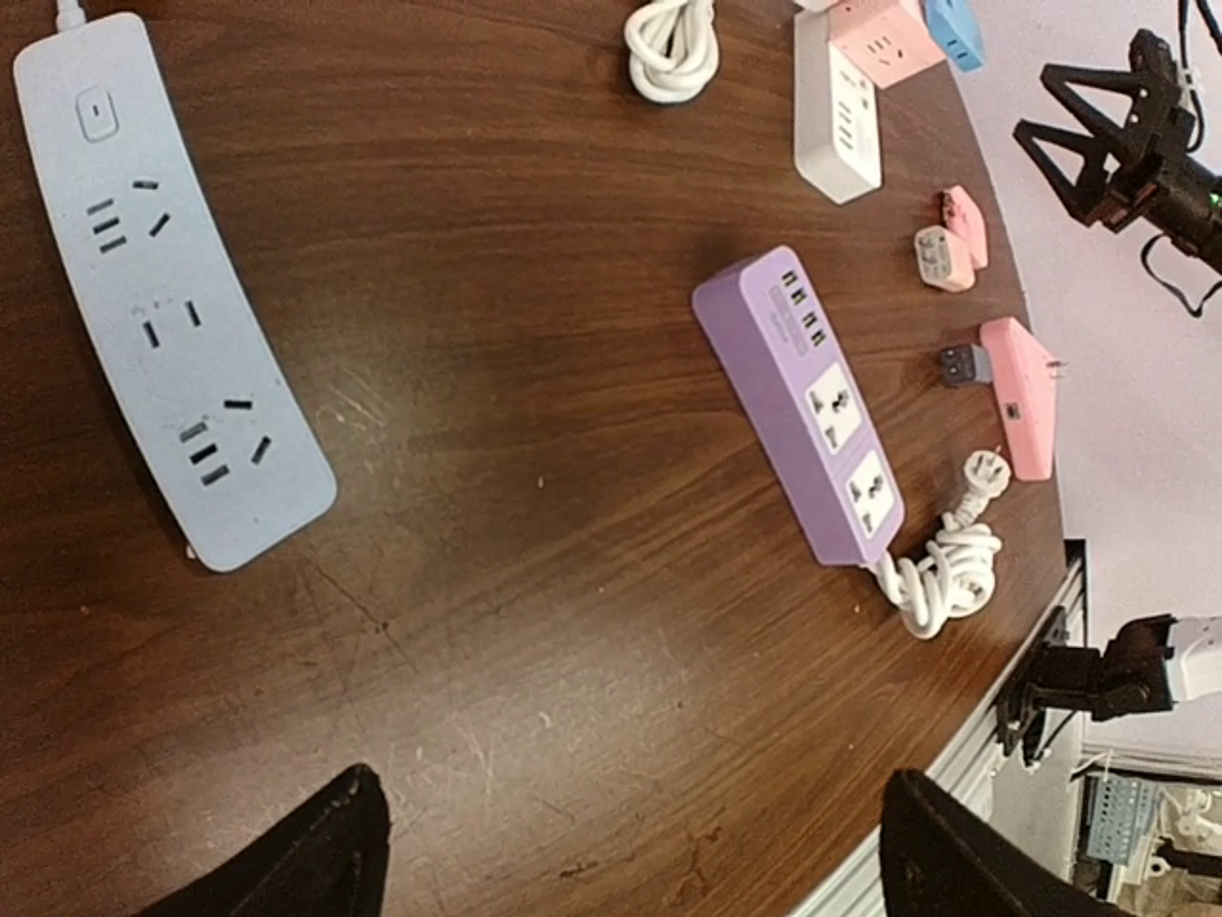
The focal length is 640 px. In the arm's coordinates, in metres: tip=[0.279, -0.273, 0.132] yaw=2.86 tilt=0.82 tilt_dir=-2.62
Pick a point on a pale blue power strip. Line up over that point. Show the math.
Pale blue power strip: pixel (174, 285)
Spot straight below the gripper: (402, 677)
Gap right in the image: about -0.081 m
Gap up in the image: about 0.108 m
Image right, in the arm's axes = (cos(yaw), sin(yaw)) = (cos(2.86), sin(2.86)) = (-0.961, 0.278)
Image up, in the arm's axes = (-sin(yaw), cos(yaw)) = (-0.278, -0.961)
Move = gap right * image right + gap up * image up = -0.081 * (-0.961, 0.278) + 0.108 * (-0.278, -0.961) = (0.048, -0.126) m
Goal = tip + move = (0.279, -0.273) + (0.048, -0.126) = (0.327, -0.399) m
Distance to move = sqrt(0.048^2 + (-0.126)^2) = 0.135 m
Lined up to begin with (within 0.02 m)? 0.135 >= 0.02, so no
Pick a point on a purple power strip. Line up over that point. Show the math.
Purple power strip: pixel (812, 402)
Spot straight below the gripper: (402, 677)
Gap right in the image: about 0.168 m
Gap up in the image: about 0.111 m
Image right, in the arm's axes = (cos(yaw), sin(yaw)) = (cos(2.86), sin(2.86)) = (-0.961, 0.278)
Image up, in the arm's axes = (-sin(yaw), cos(yaw)) = (-0.278, -0.961)
Move = gap right * image right + gap up * image up = 0.168 * (-0.961, 0.278) + 0.111 * (-0.278, -0.961) = (-0.192, -0.060) m
Goal = tip + move = (0.279, -0.273) + (-0.192, -0.060) = (0.087, -0.333) m
Distance to move = sqrt((-0.192)^2 + (-0.060)^2) = 0.201 m
Lined up to begin with (within 0.02 m)? 0.201 >= 0.02, so no
